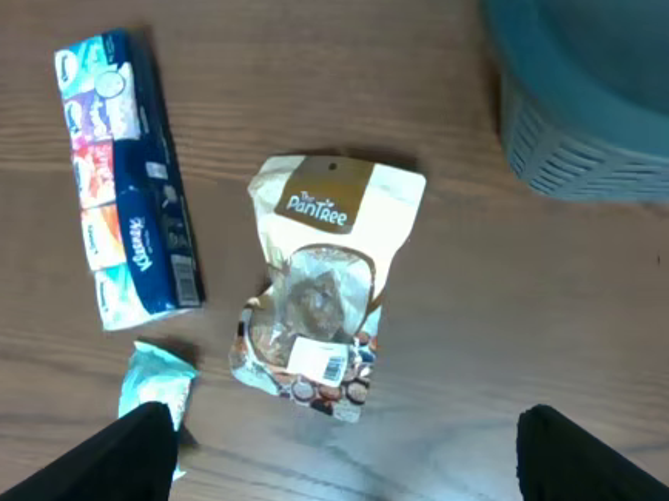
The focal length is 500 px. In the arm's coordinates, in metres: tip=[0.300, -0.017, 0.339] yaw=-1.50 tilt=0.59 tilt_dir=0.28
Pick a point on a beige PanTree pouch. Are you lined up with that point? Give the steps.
Beige PanTree pouch: pixel (335, 201)
Going straight down, the gripper lands at: (397, 340)
Offset right in the image ≈ -0.049 m
Offset up in the image ≈ 0.115 m
Image right, in the arm's axes = (cos(yaw), sin(yaw)) = (cos(-1.50), sin(-1.50)) = (0.071, -0.997)
Image up, in the arm's axes = (-sin(yaw), cos(yaw)) = (0.997, 0.071)
Move = offset right × image right + offset up × image up = -0.049 × (0.071, -0.997) + 0.115 × (0.997, 0.071) = (0.111, 0.057) m
Target = tip + move = (0.300, -0.017) + (0.111, 0.057) = (0.411, 0.040) m
Length of the move = √(0.111² + 0.057²) = 0.125 m
Lined up (within 0.02 m)? 0.125 ≥ 0.02, so no
